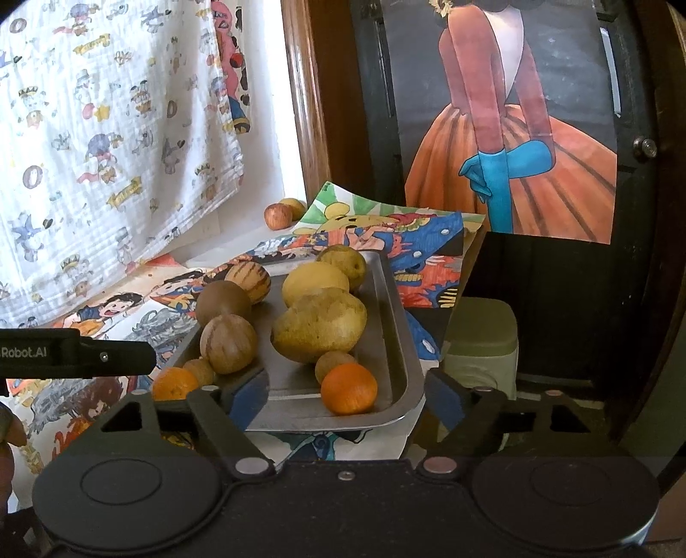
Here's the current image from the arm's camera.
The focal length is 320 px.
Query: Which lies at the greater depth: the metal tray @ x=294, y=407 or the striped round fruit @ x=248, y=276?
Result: The striped round fruit.
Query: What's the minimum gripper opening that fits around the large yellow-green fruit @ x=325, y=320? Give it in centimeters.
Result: Roughly 4.4 centimeters.
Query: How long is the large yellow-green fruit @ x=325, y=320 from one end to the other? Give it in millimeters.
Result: Roughly 72 millimeters.
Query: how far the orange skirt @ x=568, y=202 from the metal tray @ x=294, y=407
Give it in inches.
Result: Roughly 32.0 inches.
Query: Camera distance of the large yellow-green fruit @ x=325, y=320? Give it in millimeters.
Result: Roughly 218 millimeters.
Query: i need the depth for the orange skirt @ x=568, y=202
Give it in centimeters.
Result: Roughly 64.9 centimeters.
